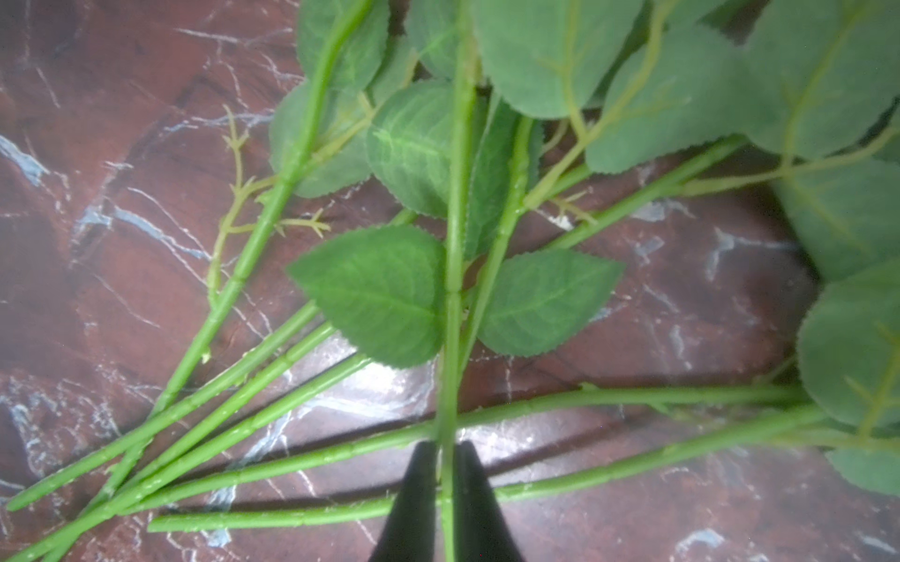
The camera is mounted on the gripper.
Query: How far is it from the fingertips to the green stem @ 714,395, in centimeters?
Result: About 9.4 cm from the green stem @ 714,395.
